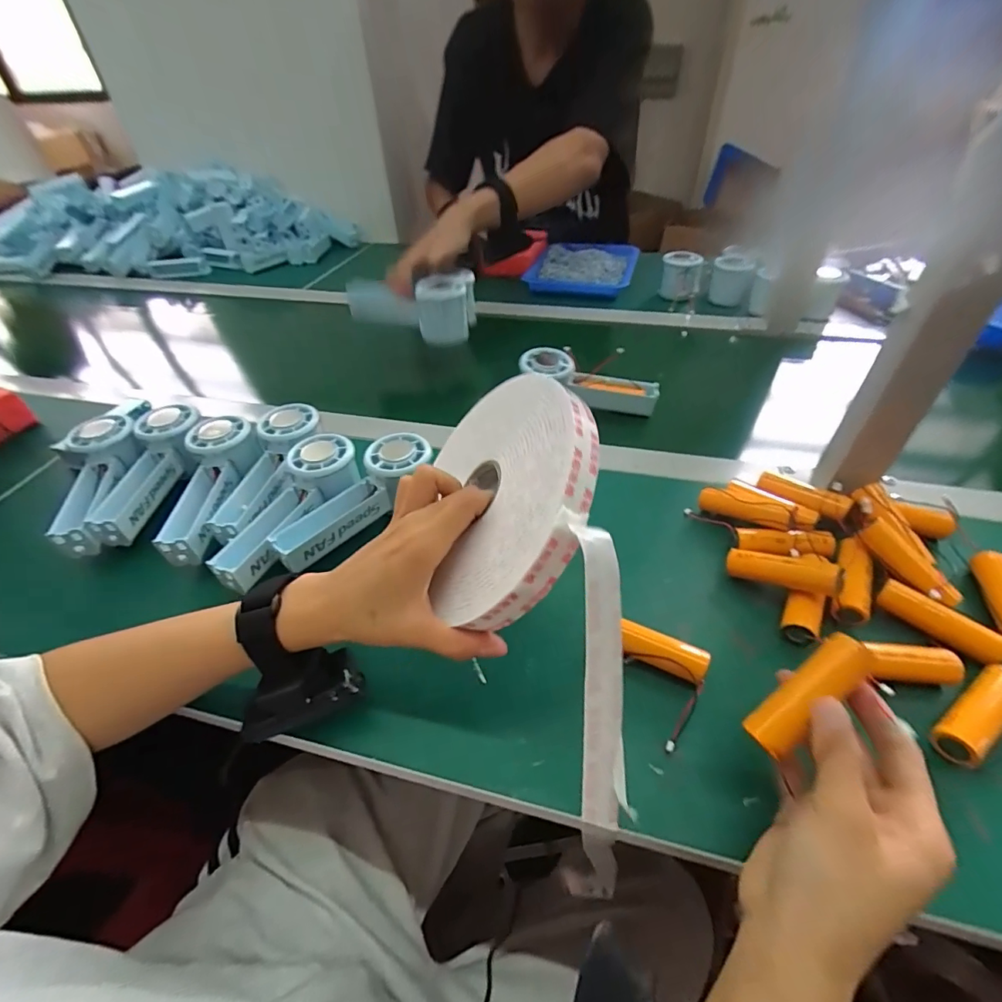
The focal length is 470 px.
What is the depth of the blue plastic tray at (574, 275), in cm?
85.1
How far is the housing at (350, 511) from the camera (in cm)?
40.1
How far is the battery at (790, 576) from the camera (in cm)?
34.3
